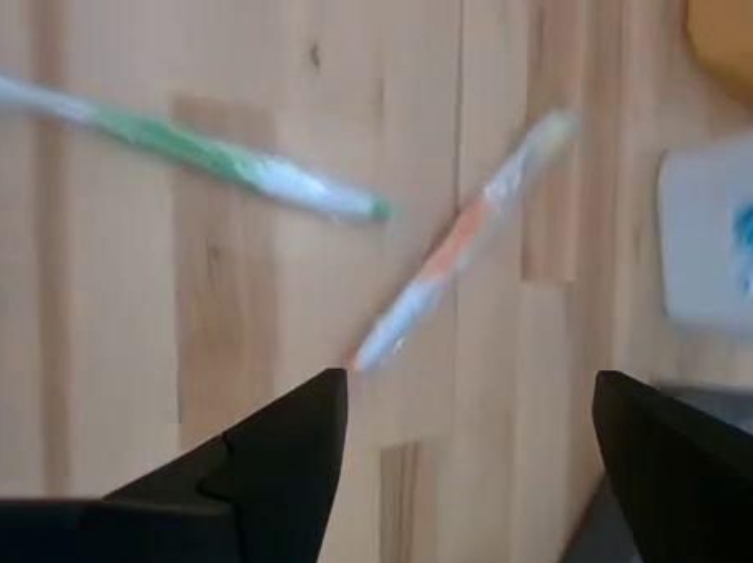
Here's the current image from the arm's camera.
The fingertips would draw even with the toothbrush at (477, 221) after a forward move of 18.0 cm.
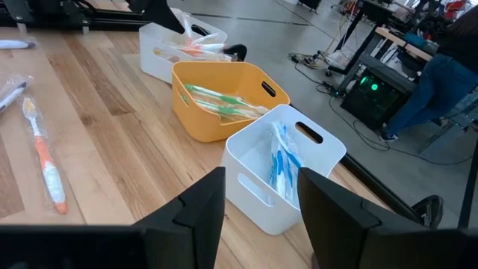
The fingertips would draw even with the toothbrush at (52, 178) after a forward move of 14.9 cm.
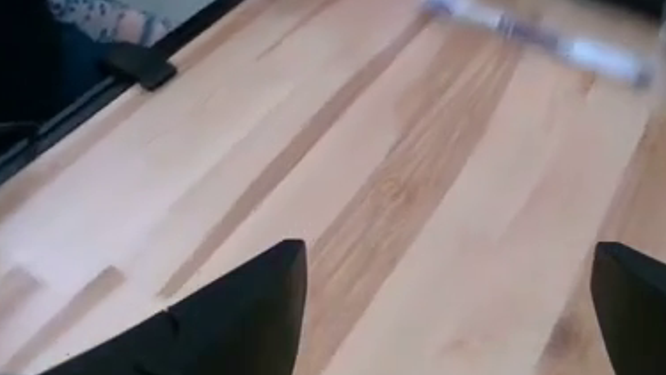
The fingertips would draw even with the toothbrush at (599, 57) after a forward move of 33.1 cm.
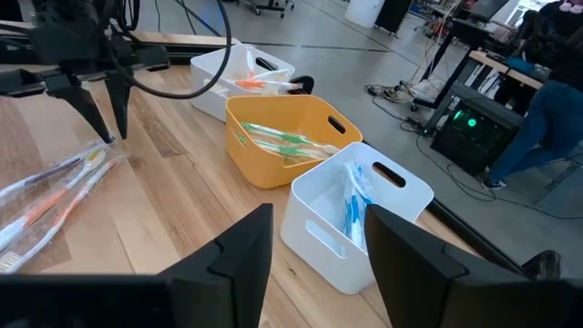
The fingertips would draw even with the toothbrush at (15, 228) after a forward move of 14.7 cm.
